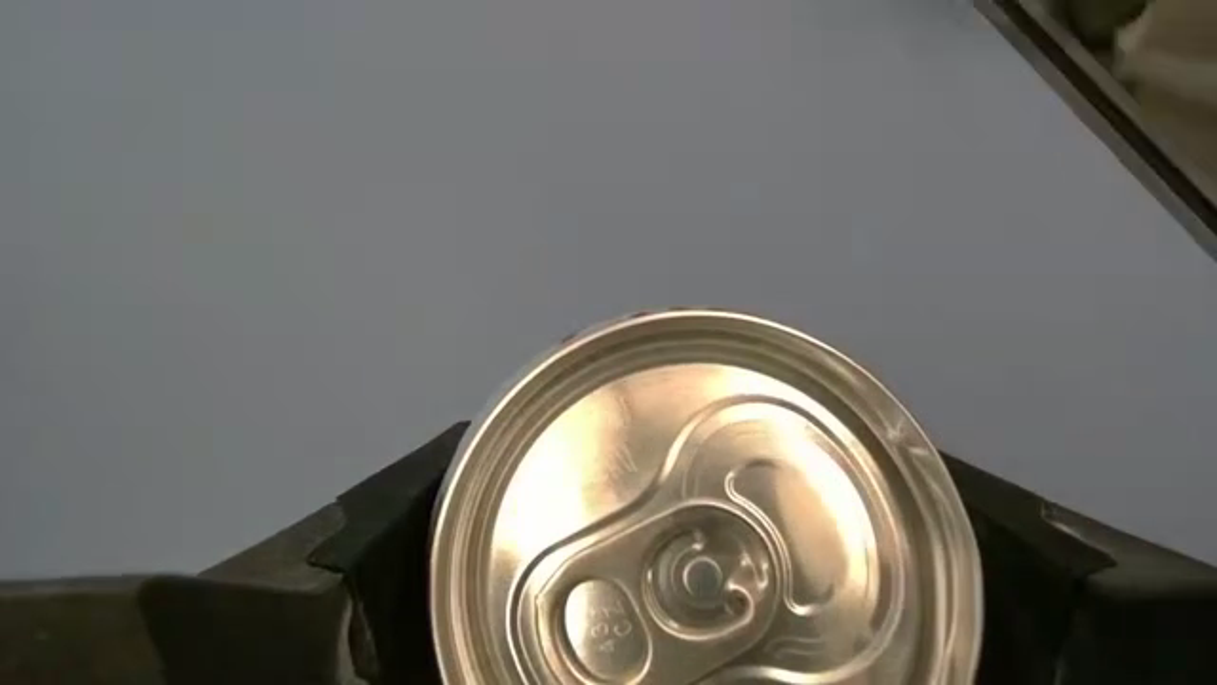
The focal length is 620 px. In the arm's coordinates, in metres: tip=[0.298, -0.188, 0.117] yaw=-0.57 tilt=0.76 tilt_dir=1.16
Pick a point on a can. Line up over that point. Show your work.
Can: at (704, 503)
Spot straight below the gripper: (671, 459)
Gap right in the picture ≈ 0.006 m
Gap up in the picture ≈ -0.013 m
Picture right, in the arm's axes = (cos(yaw), sin(yaw)) = (cos(-0.57), sin(-0.57)) = (0.842, -0.540)
Picture up, in the arm's axes = (-sin(yaw), cos(yaw)) = (0.540, 0.842)
Move = gap right · picture right + gap up · picture up = 0.006 · (0.842, -0.540) + (-0.013) · (0.540, 0.842) = (-0.002, -0.014) m
Goal = tip + move = (0.298, -0.188) + (-0.002, -0.014) = (0.296, -0.202) m
Distance to move = √((-0.002)² + (-0.014)²) = 0.014 m
Already lined up (within 0.02 m)? 0.014 < 0.02, so yes
